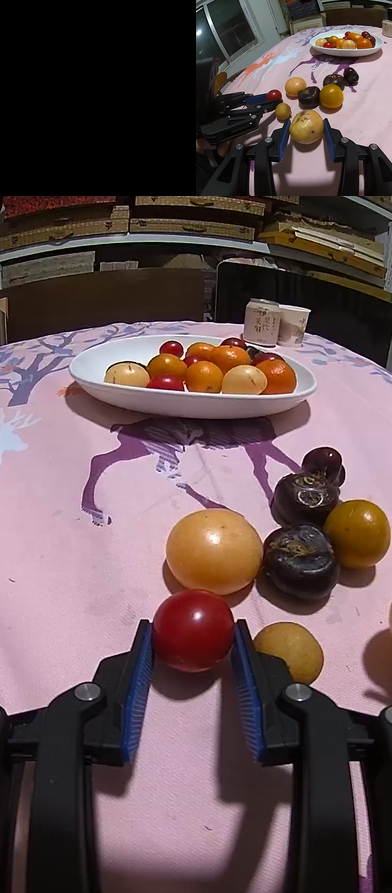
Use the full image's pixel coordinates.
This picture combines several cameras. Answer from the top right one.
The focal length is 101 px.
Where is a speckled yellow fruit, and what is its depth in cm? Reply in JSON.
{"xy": [306, 129], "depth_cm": 9.7}
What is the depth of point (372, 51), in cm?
19.7
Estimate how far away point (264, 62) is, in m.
0.384
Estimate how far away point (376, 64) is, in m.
0.199
